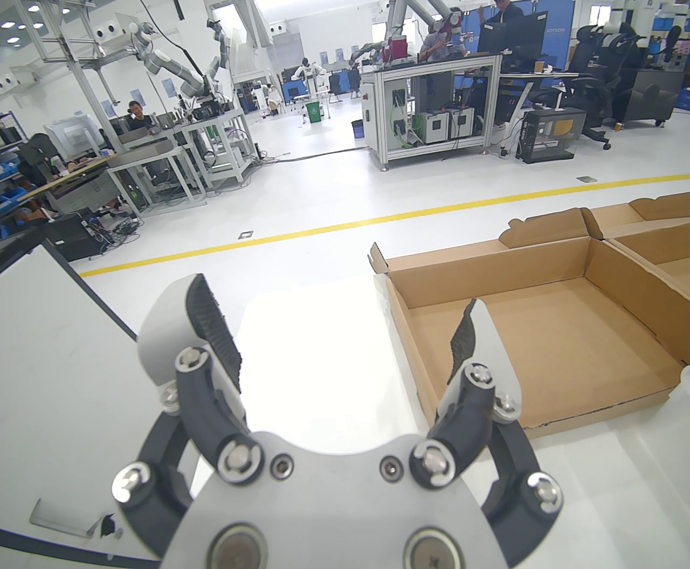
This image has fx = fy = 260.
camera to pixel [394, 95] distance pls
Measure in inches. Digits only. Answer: 98.5
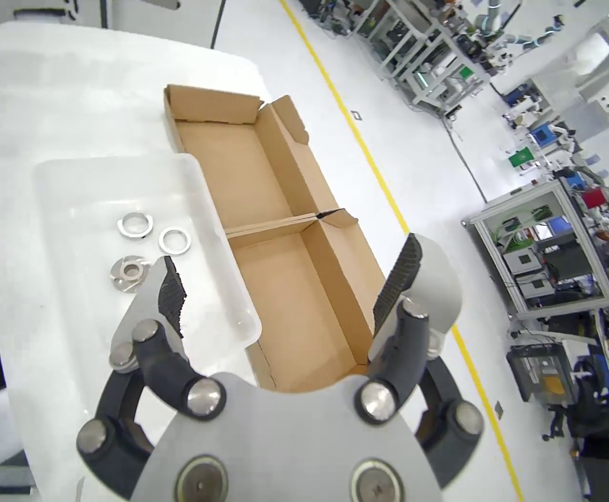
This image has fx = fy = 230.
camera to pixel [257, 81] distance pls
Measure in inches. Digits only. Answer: 25.1
